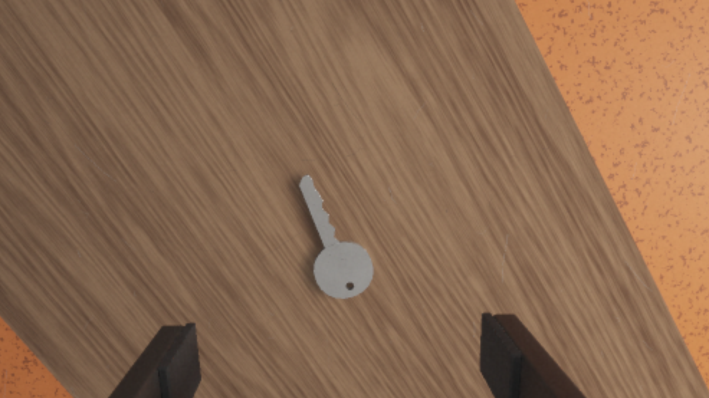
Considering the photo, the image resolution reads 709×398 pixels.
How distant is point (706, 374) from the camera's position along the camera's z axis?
0.842ft

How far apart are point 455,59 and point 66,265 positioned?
196 millimetres

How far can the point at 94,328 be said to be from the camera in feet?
0.75

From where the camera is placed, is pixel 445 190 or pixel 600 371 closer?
pixel 445 190

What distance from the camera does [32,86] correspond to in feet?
0.68

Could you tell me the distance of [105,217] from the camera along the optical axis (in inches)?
8.60

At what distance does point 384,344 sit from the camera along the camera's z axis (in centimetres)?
24.0

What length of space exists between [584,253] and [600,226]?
0.01 metres

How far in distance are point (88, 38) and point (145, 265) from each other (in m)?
0.10

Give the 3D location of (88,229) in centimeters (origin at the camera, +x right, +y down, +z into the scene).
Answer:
(-12.0, 1.4, 21.9)

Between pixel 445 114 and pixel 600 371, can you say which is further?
pixel 600 371

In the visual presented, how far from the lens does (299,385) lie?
0.24 meters

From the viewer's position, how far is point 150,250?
0.22m

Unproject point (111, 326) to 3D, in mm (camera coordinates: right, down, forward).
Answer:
(-115, 61, 229)

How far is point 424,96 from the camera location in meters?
0.22

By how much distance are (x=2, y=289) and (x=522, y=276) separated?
0.798ft

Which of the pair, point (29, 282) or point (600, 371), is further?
point (600, 371)

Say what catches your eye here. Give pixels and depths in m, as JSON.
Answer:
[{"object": "key", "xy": [335, 253], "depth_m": 0.226}]
